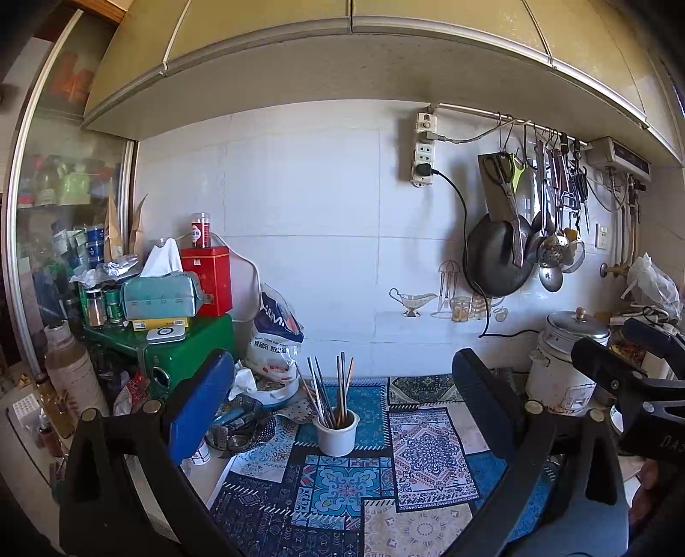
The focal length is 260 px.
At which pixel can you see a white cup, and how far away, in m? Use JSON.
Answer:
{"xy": [336, 433], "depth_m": 0.475}

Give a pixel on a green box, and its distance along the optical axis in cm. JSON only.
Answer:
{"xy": [188, 347], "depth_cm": 49.8}

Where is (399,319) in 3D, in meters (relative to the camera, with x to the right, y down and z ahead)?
(0.158, 0.121, 0.719)

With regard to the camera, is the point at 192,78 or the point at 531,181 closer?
the point at 192,78

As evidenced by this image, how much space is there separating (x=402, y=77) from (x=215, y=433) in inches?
35.74

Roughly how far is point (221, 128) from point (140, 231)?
409 mm

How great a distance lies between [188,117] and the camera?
1.982 ft

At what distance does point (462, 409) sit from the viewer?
0.641m

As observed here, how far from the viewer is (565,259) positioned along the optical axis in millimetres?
563

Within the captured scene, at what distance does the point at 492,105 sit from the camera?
19.92 inches

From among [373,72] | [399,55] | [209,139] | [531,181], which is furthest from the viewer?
[209,139]

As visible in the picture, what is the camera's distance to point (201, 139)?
67.0 centimetres

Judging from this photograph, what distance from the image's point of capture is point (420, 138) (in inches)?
22.90

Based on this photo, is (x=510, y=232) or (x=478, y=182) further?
(x=478, y=182)

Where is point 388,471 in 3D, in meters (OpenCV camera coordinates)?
(0.098, 0.423, 0.449)

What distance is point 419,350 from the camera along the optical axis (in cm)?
73.1

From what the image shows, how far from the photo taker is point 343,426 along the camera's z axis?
20.74 inches

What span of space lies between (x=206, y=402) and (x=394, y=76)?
0.662 m

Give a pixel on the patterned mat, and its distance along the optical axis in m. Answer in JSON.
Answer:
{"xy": [342, 479], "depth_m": 0.429}

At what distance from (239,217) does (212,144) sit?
0.262 metres
